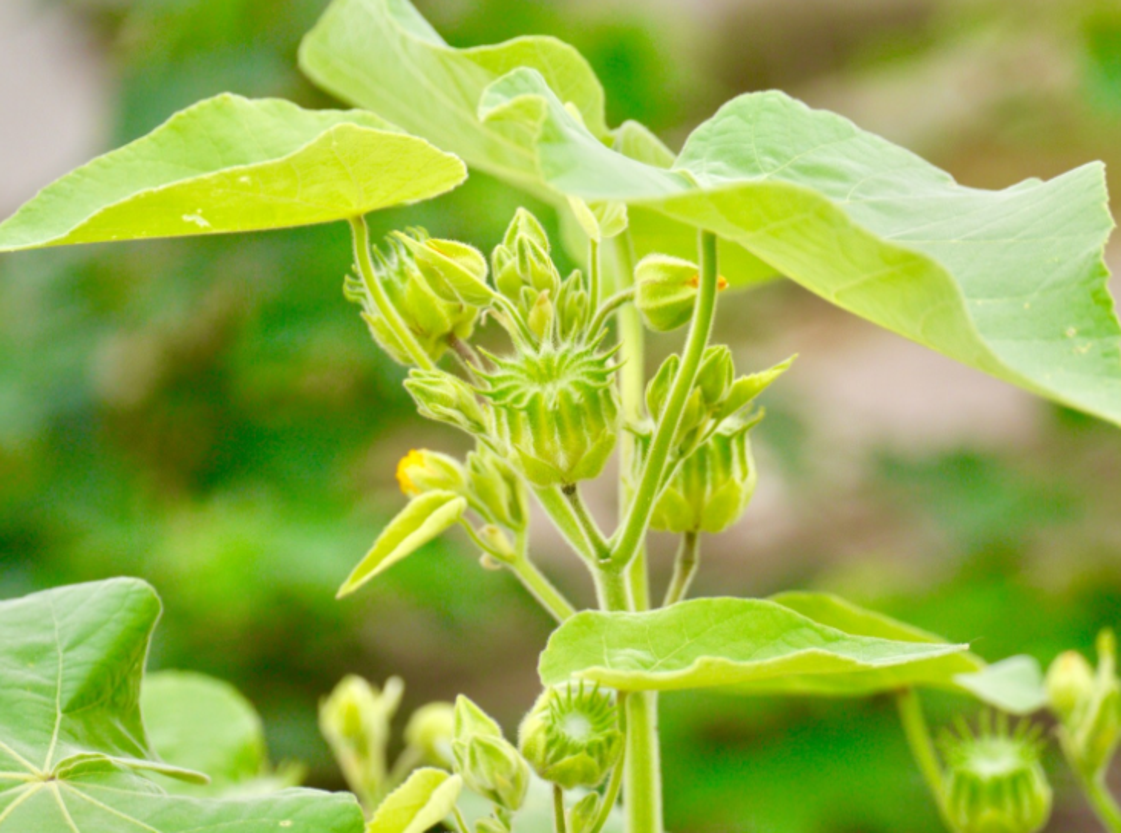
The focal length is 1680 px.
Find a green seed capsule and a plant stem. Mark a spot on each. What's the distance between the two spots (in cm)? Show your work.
Green seed capsule: at (555, 412), depth ≈ 21.9 cm
Plant stem: at (631, 403), depth ≈ 25.7 cm
Offset across the image ≈ 1.2 cm
Depth offset = 25.7 - 21.9 = 3.8 cm
Total distance = √(offset across the image² + depth offset²) = √(1.2² + 3.8²) = 4.0 cm
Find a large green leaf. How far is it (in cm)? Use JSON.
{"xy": [731, 648], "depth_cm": 20.8}
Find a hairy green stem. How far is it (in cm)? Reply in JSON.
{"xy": [669, 409], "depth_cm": 21.7}
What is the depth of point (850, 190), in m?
0.235
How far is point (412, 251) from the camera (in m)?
0.235
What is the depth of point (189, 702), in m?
0.335
